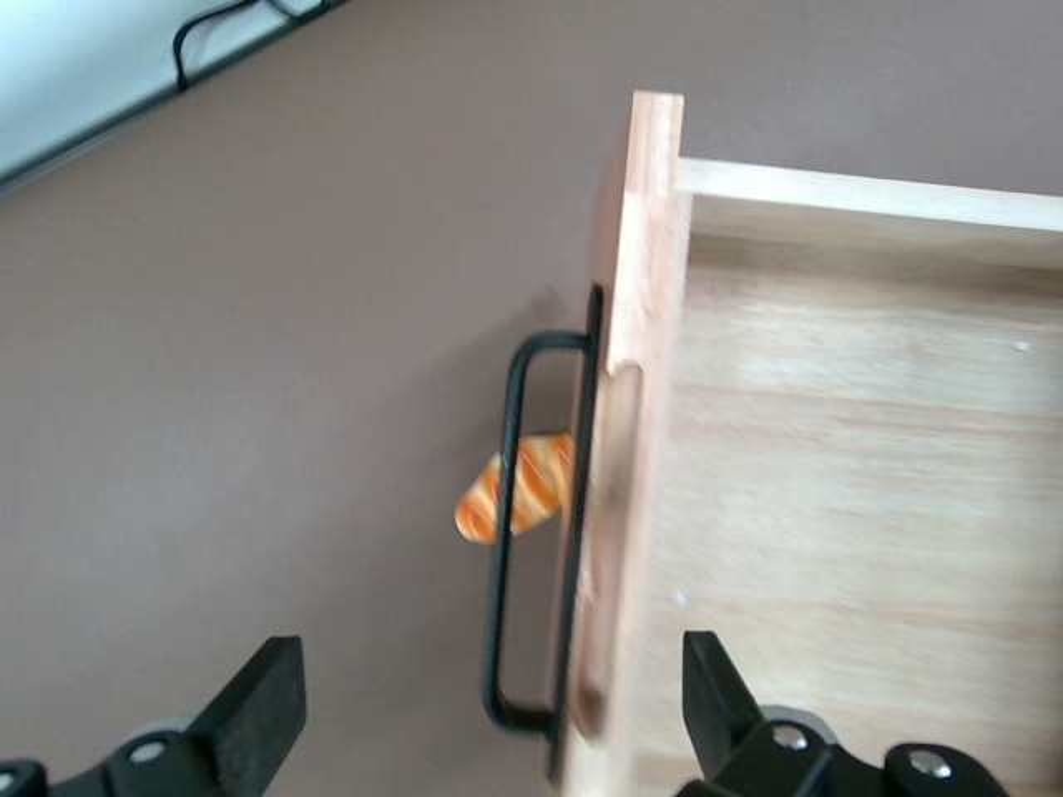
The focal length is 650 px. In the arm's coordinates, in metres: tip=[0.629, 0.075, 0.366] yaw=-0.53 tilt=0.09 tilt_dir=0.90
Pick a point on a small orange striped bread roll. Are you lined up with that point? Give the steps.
Small orange striped bread roll: at (543, 455)
Going straight down, the gripper lands at: (503, 505)
Gap right in the picture ≈ 0.024 m
Gap up in the picture ≈ -0.011 m (measured in the arm's xy plane; from this camera angle, the point appears above the landing spot)
Picture right, in the arm's axes = (cos(yaw), sin(yaw)) = (cos(-0.53), sin(-0.53)) = (0.863, -0.506)
Picture up, in the arm's axes = (-sin(yaw), cos(yaw)) = (0.506, 0.863)
Move = gap right × picture right + gap up × picture up = 0.024 × (0.863, -0.506) + (-0.011) × (0.506, 0.863) = (0.015, -0.022) m
Goal = tip + move = (0.629, 0.075) + (0.015, -0.022) = (0.644, 0.053) m
Length of the move = √(0.015² + (-0.022)²) = 0.027 m
Lined up (within 0.02 m)? 0.027 ≥ 0.02, so no
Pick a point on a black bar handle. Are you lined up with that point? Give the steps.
Black bar handle: at (510, 714)
Going straight down, the gripper lands at: (503, 505)
Gap right in the picture ≈ 0.002 m
Gap up in the picture ≈ -0.079 m
Picture right, in the arm's axes = (cos(yaw), sin(yaw)) = (cos(-0.53), sin(-0.53)) = (0.863, -0.506)
Picture up, in the arm's axes = (-sin(yaw), cos(yaw)) = (0.506, 0.863)
Move = gap right × picture right + gap up × picture up = 0.002 × (0.863, -0.506) + (-0.079) × (0.506, 0.863) = (-0.038, -0.069) m
Goal = tip + move = (0.629, 0.075) + (-0.038, -0.069) = (0.591, 0.006) m
Length of the move = √((-0.038)² + (-0.069)²) = 0.079 m
Lined up (within 0.02 m)? 0.079 ≥ 0.02, so no
